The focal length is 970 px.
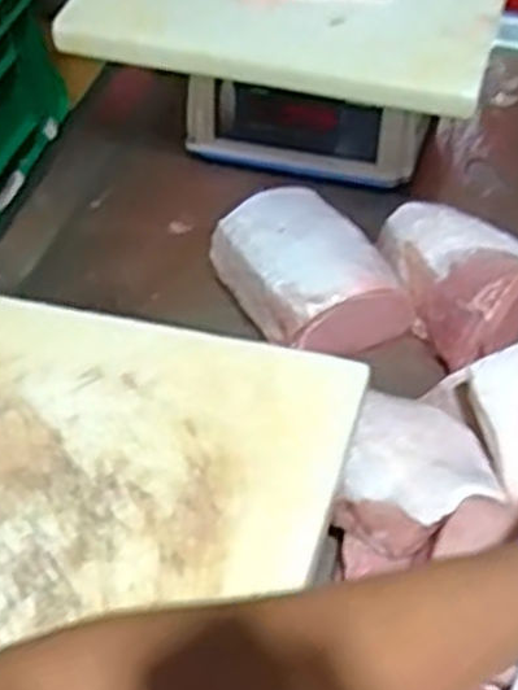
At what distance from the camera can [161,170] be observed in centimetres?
99.5

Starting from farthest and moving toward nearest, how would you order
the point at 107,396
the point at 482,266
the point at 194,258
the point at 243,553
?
the point at 194,258 > the point at 482,266 > the point at 107,396 > the point at 243,553

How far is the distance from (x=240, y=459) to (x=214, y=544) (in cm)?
5.4

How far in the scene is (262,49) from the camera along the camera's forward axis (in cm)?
85.9

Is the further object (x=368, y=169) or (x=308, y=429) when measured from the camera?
(x=368, y=169)

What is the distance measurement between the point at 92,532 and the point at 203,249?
43.2cm

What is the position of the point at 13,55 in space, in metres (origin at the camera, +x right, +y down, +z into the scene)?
(-0.358, -0.425, 1.468)

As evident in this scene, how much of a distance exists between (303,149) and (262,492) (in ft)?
1.699

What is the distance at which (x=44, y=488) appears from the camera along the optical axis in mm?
554

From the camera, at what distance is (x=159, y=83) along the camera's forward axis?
1.037 m

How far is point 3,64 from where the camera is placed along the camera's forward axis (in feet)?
4.758

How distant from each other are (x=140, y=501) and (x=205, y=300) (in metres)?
0.359

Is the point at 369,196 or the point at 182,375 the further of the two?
the point at 369,196

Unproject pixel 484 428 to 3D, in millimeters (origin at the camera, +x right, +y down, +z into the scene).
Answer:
(156, 58, 659)

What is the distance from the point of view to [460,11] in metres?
0.867

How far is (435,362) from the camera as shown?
2.779 ft

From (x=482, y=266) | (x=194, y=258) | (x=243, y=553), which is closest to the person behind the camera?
(x=243, y=553)

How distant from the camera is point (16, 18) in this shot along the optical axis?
147.6 centimetres

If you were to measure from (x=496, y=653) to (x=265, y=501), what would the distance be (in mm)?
185

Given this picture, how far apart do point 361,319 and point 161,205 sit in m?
0.253

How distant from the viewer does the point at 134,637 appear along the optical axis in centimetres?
31.5

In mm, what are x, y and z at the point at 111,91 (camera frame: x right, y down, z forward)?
(-155, -267, 1043)
